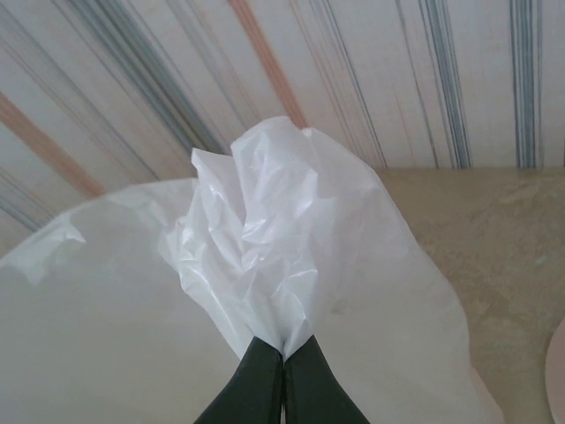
Judging by eye, the spot at pixel (82, 147) is 65.8 centimeters from the camera.
The estimated depth of the spot at pixel (220, 105) from the camera is 72.4 centimeters.
In camera coordinates, the spot at pixel (559, 165) has a depth of 46.4 centimeters.
The distance from the camera to the spot at pixel (29, 23) comes out to 58.2 centimeters.
